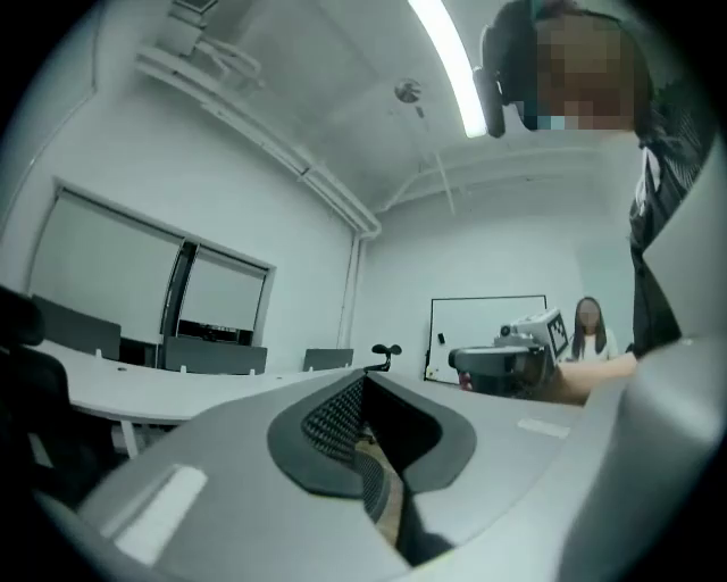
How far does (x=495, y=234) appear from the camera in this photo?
1899mm

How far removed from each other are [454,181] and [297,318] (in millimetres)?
2748

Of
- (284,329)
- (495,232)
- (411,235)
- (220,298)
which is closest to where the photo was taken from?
(220,298)

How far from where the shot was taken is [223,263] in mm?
1326

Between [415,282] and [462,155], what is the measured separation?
1.96 m

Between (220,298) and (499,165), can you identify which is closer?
(220,298)

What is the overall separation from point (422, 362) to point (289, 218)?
7.601ft

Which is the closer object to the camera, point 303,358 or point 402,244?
point 303,358

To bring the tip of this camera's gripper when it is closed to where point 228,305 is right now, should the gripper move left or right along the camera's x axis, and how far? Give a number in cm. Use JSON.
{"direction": "left", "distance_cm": 126.6}

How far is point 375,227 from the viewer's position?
2.66m

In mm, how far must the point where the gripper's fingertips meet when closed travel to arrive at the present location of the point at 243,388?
1406

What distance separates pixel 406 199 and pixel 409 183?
362 millimetres

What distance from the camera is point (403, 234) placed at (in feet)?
8.70

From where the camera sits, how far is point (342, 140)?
1.89 metres

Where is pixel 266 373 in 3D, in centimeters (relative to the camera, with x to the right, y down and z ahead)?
(-91.4, 80.8, 139.5)

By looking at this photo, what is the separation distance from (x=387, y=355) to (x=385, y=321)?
0.87 metres

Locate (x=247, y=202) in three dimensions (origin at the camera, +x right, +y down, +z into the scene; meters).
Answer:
(-1.107, -0.812, 1.352)

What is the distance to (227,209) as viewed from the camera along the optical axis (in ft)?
3.96

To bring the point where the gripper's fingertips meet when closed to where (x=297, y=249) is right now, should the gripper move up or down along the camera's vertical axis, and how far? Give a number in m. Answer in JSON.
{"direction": "up", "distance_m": 0.488}

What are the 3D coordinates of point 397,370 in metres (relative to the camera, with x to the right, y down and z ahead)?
(0.440, 1.074, 2.091)

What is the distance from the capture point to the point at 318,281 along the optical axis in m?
2.09

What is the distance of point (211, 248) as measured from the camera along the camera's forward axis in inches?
47.73

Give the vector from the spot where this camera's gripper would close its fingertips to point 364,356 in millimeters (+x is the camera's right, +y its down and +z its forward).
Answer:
(3, 935, 2261)

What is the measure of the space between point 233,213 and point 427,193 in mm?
2579

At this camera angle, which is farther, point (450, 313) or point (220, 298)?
point (450, 313)

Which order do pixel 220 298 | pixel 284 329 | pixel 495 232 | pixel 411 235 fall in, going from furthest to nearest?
pixel 411 235, pixel 495 232, pixel 284 329, pixel 220 298

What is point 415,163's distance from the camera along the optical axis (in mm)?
2163
